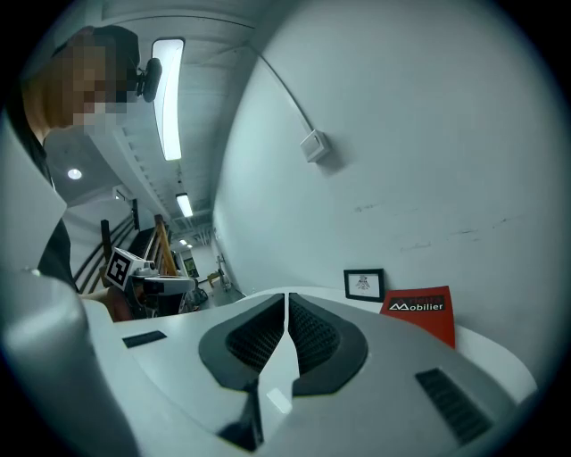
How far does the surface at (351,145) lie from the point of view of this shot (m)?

around 0.356 metres

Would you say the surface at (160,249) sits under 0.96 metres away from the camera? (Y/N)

N

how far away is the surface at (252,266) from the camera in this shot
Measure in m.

around 1.545 metres

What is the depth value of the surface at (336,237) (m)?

around 0.504 metres

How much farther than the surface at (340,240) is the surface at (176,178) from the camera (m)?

around 1.402 metres

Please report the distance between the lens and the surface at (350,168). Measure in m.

around 0.385 metres

